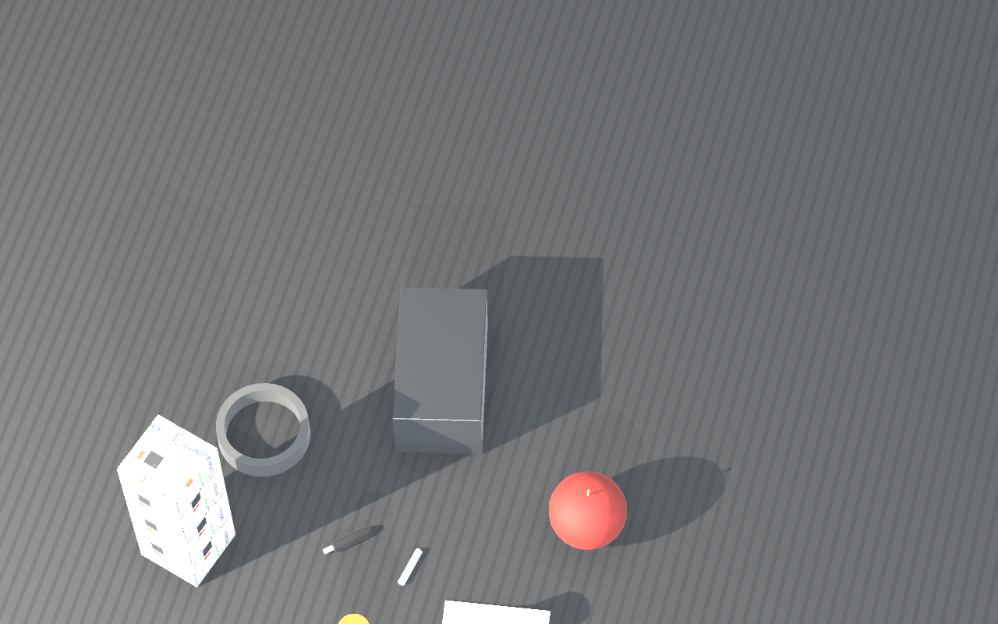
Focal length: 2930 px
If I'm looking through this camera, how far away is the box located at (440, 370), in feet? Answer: 9.5 ft
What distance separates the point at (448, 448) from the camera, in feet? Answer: 9.6 ft
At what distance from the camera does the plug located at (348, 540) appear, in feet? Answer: 9.4 ft
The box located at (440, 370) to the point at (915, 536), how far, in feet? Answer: 1.6 ft
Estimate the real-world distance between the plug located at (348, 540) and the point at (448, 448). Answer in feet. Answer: 0.5 ft
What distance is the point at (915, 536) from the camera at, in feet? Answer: 9.4 ft
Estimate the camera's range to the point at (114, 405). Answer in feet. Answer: 9.7 ft
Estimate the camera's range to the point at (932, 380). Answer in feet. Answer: 9.7 ft
